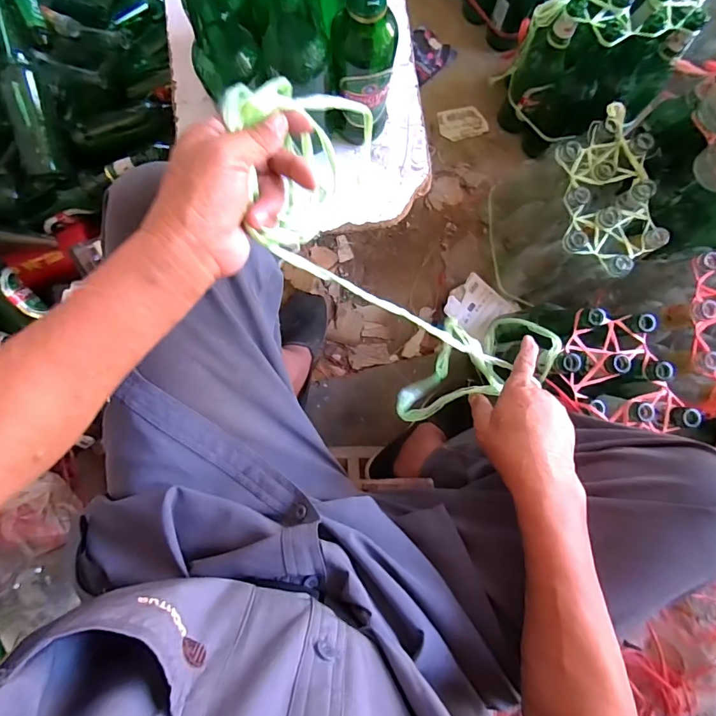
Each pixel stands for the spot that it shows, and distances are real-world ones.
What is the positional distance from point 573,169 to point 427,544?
21.17 inches

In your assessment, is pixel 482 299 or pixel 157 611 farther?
pixel 482 299

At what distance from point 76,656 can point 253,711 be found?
9.8 cm

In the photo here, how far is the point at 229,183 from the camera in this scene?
0.932 ft

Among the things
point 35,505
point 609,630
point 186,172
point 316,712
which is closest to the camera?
point 316,712

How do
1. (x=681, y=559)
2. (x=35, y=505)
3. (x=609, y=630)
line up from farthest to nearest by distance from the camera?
(x=35, y=505)
(x=681, y=559)
(x=609, y=630)

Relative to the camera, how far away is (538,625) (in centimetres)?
35.7

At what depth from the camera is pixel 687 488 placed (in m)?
0.381

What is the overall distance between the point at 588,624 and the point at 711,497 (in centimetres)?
15.0

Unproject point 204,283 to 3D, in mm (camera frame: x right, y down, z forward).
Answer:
(-107, -53, 309)

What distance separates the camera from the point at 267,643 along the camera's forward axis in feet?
0.918

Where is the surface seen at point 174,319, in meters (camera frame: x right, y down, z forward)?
(-0.129, -0.028, 0.313)

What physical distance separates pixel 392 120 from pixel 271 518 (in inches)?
20.05

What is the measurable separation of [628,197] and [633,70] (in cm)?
24.4

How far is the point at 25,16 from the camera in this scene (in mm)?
621

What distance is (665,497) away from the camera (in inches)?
15.27

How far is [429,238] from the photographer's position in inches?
33.73

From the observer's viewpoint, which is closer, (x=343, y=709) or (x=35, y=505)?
(x=343, y=709)

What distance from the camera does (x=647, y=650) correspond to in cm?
77.0

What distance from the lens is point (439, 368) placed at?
0.560 meters

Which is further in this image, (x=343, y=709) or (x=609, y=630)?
(x=609, y=630)

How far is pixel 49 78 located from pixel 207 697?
899 mm

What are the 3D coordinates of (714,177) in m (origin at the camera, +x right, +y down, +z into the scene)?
(0.478, -0.244, 0.587)
